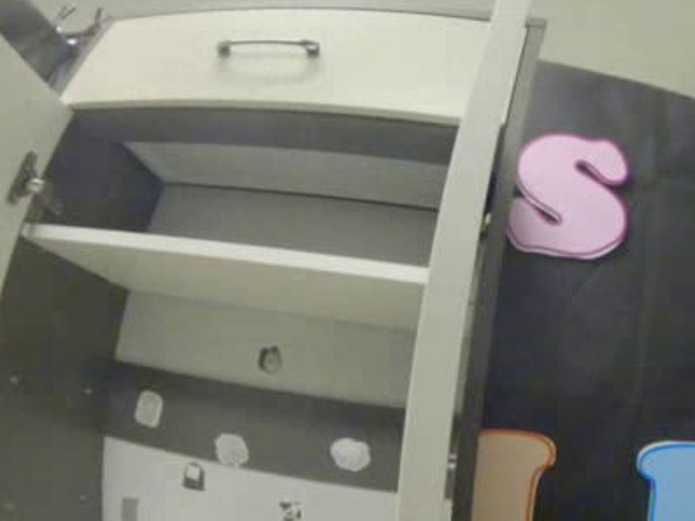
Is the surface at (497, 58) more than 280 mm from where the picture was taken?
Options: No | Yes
No
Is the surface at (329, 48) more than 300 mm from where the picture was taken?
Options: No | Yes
Yes
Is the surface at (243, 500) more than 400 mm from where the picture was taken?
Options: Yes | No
Yes
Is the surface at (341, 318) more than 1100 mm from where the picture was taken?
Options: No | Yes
No
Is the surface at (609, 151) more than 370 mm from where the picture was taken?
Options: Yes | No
Yes
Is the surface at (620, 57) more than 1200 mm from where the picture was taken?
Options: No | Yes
Yes
